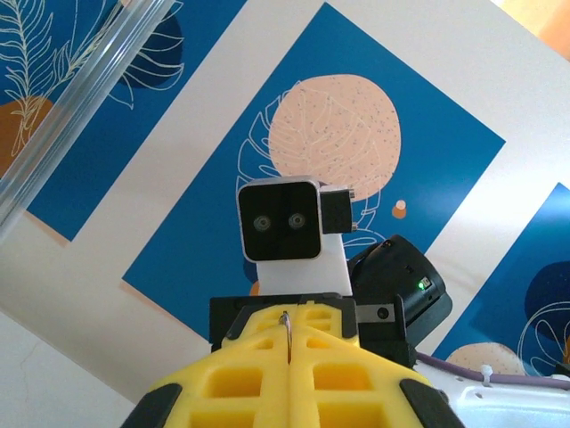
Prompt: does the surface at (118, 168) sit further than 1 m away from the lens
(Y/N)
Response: N

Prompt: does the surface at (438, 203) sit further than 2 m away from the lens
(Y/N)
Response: N

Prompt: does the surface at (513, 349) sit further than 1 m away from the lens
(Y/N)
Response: N

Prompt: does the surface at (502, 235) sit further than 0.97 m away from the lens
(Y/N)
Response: N

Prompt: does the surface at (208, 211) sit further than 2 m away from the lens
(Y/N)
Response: N

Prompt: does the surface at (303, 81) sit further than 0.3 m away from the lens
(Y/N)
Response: Y

